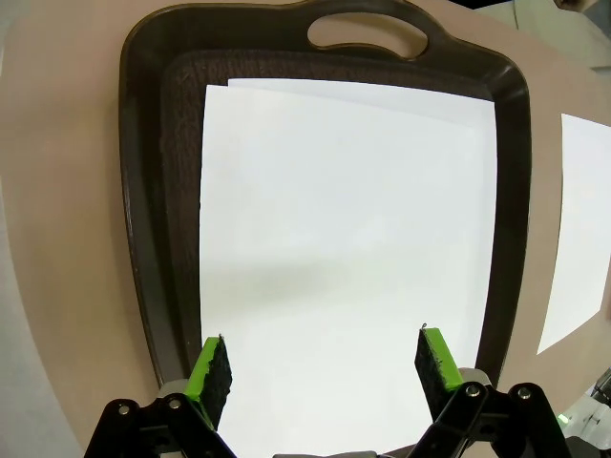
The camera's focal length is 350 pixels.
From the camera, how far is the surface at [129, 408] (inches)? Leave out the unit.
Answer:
3.3
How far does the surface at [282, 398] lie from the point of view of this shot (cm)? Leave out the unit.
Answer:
22.6
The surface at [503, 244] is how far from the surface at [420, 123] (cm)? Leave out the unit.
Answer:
13.2
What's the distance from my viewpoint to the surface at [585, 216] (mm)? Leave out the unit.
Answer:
336
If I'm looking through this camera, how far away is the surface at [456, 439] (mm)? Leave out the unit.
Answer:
72
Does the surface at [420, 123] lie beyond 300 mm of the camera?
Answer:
no
